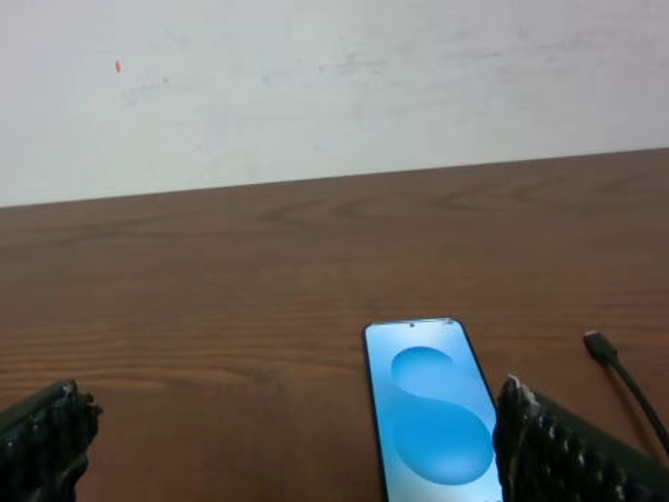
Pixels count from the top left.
Aligning the TCP with the phone at (431, 398) requires a shift to the right.
Projected onto the approach axis, the distance from the fingertips to the phone at (431, 398) comes to 0.144 m.
